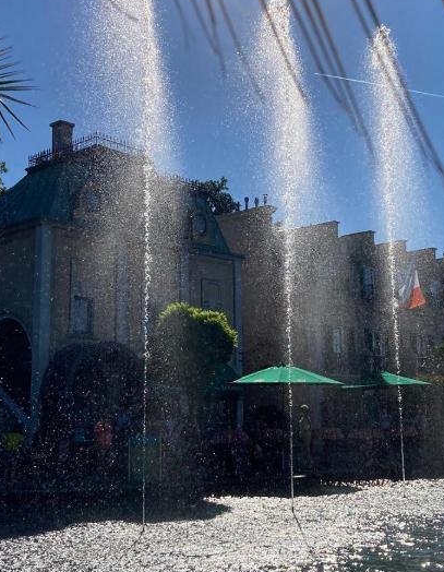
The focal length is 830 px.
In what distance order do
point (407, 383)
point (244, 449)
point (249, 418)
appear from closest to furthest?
point (244, 449), point (407, 383), point (249, 418)

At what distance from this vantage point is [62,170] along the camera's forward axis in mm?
26054

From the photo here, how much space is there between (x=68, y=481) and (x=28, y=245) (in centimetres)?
1081

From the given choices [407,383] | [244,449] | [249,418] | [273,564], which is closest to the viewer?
[273,564]

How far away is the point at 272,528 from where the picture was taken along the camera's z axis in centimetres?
1101

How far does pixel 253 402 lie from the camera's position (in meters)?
30.8

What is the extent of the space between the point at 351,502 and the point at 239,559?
590 centimetres

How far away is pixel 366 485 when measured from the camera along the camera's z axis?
17676 millimetres

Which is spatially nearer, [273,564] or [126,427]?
[273,564]

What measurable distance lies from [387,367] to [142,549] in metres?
29.2

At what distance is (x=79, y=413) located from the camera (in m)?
22.8

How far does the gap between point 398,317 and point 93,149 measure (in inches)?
714

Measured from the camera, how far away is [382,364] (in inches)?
1457

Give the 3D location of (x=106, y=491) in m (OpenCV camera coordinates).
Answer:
(-2.10, 3.73, 15.40)

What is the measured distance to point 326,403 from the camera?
32286 millimetres

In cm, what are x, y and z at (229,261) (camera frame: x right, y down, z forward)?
(29, -91, 3060)

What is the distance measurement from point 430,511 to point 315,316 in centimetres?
2147

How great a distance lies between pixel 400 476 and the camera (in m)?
19.8

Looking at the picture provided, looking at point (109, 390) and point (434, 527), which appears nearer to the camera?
point (434, 527)

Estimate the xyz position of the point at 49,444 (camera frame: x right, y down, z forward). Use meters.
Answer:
(-3.48, 3.20, 17.16)

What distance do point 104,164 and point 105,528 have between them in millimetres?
16879

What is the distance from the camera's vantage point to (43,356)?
23.8m

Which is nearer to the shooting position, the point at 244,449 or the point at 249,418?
the point at 244,449
